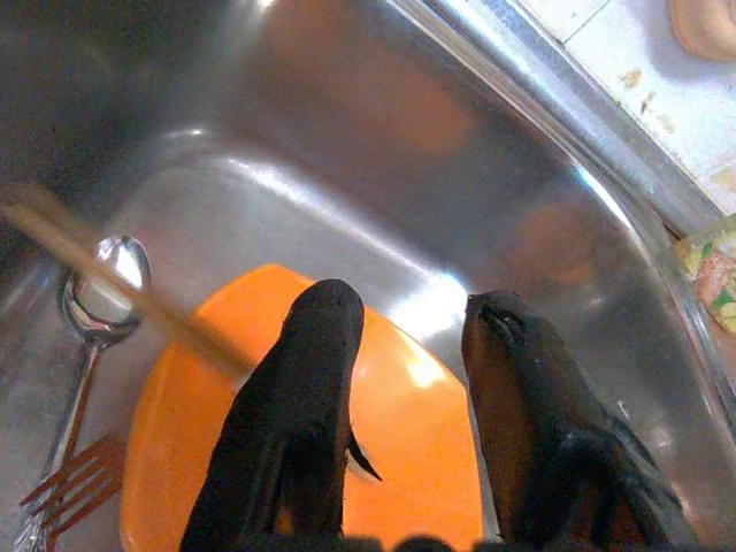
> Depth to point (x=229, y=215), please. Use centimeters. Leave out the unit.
30.3
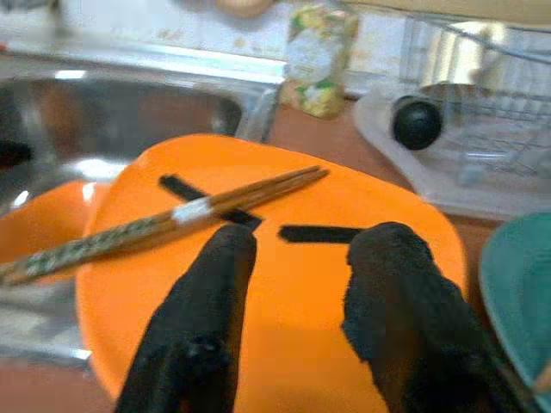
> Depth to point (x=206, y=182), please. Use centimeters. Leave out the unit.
26.3
